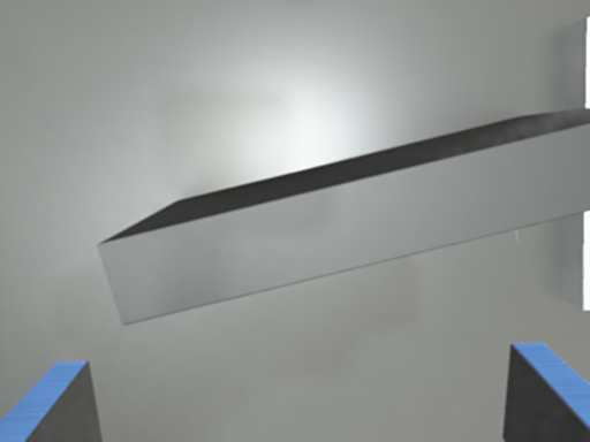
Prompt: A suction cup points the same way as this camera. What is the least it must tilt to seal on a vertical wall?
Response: about 81 deg

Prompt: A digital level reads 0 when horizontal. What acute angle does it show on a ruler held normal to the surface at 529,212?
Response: about 90 deg

